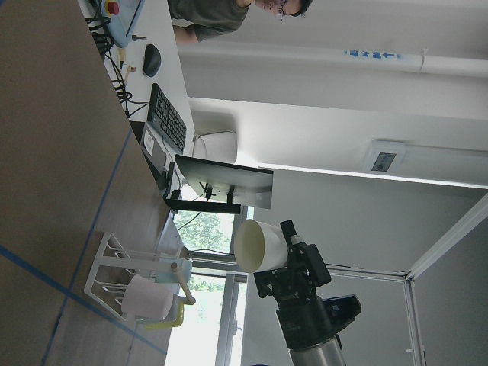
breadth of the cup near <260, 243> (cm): 8.5
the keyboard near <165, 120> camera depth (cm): 136.1
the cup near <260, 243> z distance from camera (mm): 556
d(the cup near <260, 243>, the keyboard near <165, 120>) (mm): 934
